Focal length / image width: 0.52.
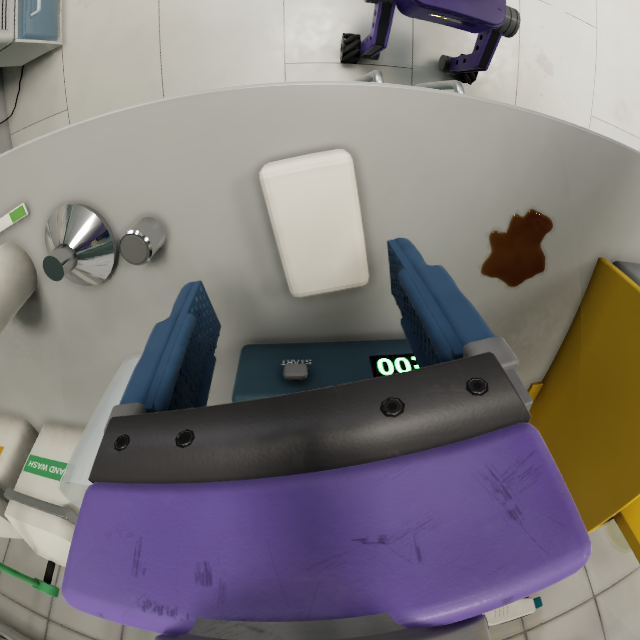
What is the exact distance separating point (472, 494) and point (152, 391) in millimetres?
89

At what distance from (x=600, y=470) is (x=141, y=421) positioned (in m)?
0.398

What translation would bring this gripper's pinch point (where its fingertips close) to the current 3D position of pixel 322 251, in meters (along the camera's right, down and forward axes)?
(0.012, -0.030, 0.069)

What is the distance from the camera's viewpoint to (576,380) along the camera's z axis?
29.3 cm

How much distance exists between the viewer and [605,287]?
24.7 centimetres

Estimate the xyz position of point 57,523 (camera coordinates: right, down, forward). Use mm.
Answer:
(-321, 249, 261)

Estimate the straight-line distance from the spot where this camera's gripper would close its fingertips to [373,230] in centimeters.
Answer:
11.2

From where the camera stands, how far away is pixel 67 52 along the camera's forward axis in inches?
25.30

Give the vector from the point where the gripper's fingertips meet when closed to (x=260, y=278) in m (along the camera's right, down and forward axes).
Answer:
(-0.037, -0.017, 0.107)

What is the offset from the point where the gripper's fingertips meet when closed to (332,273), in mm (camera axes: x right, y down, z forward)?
(19, -16, 79)

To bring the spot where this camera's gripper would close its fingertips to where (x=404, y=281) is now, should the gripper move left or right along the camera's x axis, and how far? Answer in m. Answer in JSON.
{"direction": "right", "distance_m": 0.040}

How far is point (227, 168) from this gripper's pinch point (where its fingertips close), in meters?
0.116

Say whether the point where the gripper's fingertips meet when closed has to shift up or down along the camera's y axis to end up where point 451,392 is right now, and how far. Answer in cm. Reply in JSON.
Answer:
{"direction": "down", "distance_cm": 3.0}

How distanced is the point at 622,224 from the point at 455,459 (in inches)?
14.23

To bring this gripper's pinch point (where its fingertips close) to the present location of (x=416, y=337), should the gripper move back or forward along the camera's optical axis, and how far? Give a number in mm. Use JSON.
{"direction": "back", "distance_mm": 31}

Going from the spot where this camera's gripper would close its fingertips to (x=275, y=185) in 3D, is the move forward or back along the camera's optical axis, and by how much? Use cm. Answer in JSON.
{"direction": "forward", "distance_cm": 4.0}

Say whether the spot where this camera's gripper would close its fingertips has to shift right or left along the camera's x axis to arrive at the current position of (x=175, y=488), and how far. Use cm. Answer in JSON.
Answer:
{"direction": "left", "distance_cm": 1.7}

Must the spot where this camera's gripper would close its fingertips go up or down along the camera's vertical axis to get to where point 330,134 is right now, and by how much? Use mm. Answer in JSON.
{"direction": "up", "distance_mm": 106}

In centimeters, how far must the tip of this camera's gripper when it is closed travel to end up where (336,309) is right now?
13.1

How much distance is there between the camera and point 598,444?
0.246m
